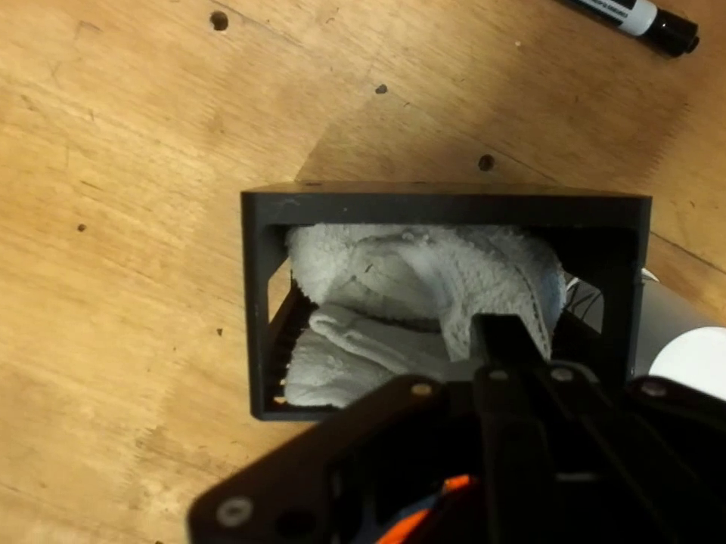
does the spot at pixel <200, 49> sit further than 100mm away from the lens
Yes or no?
Yes.
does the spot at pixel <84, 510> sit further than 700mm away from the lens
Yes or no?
No.
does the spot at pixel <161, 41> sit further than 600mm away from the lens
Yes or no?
No.
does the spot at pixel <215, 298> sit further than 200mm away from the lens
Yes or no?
Yes.
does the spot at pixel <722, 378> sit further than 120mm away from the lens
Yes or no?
Yes.
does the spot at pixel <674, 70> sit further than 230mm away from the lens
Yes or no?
Yes.
